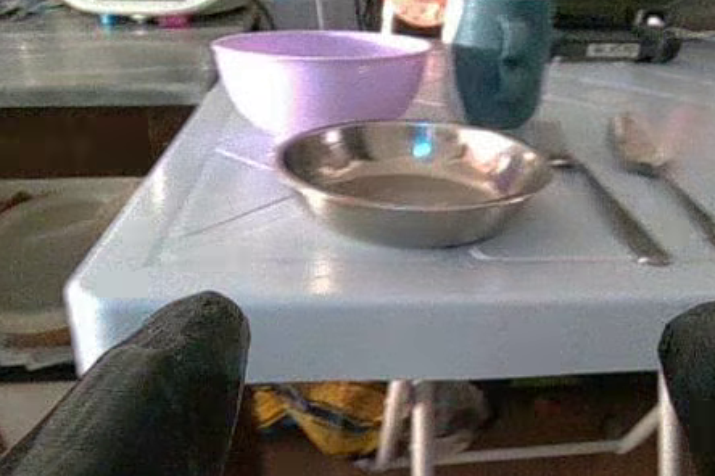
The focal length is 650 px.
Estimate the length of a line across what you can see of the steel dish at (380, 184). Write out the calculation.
True size: about 11.6 cm
Endpoints: (290, 184), (545, 184)
Apparent size = 545 - 290 = 255 px
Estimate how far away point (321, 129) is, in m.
0.357
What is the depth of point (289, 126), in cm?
39.6
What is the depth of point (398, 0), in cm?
84.2
